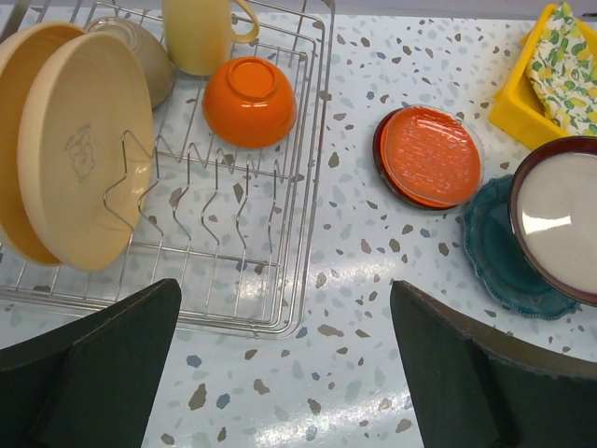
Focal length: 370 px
<question>How should the gripper move sideways to line up with the orange bowl @ [249, 106]: to the left or to the right?
[a] left
[b] right</question>
<answer>a</answer>
<question>Going sideways, which direction moves the gripper away from the dish rack @ [225, 228]: right or left?
[a] right
[b] left</question>
<answer>a</answer>
<question>Seen from the wrist camera, is moving the dish rack @ [225, 228] toward the tan plate @ [88, 97] a move to the right or to the left?
[a] right
[b] left</question>
<answer>b</answer>
<question>Find the tan plate @ [88, 97] in the image. Is the orange plate @ [430, 154] to the right or left of it?
[a] left
[b] right</question>
<answer>b</answer>
